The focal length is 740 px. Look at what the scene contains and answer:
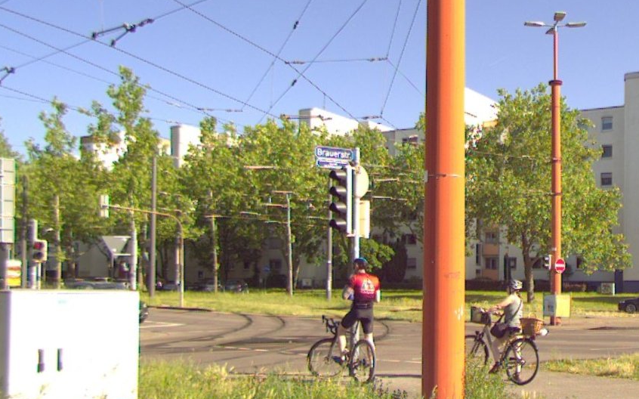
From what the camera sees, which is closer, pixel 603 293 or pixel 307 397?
pixel 307 397

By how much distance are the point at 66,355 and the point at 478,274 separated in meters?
71.0

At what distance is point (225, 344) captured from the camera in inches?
804

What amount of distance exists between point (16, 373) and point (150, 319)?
2510 cm

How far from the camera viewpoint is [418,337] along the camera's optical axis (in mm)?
7561

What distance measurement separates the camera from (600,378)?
430 inches

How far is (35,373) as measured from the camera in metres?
7.26

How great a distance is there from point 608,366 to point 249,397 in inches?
271

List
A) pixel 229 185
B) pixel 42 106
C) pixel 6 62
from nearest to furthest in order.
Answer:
1. pixel 6 62
2. pixel 42 106
3. pixel 229 185

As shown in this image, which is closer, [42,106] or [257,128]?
[42,106]

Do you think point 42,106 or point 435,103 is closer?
point 435,103

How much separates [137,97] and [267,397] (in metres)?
43.8

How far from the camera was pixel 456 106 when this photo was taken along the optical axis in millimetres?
7748

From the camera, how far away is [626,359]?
40.9 ft

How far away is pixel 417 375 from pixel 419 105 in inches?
106

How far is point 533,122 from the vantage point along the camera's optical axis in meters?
56.2

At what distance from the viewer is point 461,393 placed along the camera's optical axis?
25.2ft

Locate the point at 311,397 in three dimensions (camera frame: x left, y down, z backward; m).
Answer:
(0.07, 1.98, -7.85)

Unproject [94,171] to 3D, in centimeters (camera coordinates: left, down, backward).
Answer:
(1305, -144, -4928)

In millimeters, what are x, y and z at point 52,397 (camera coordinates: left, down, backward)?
(2371, 1752, -7340)

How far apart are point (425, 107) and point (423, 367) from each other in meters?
2.56

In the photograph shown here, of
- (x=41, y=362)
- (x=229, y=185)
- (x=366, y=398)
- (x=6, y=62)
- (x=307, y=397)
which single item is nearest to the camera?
(x=41, y=362)

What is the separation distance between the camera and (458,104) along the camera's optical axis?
7682 mm
